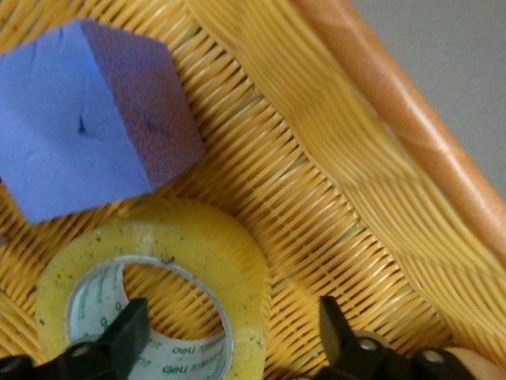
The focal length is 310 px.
which way to nudge the arm for the tape at 161,261, left or right
Answer:
Left
left/right + up/down from the tool axis to the purple block at 87,126
Answer in cm.
Answer:
4.6 cm left, 8.8 cm up
How far off is the orange-yellow basket at 399,103 from the fingertips in each gripper direction, in cm?
Answer:
5.1 cm right, 9.3 cm up, 6.9 cm back
Does pointing the jaws straight at the tape at 161,261 require an upward or a downward shift in the gripper camera image?
Answer:
Up
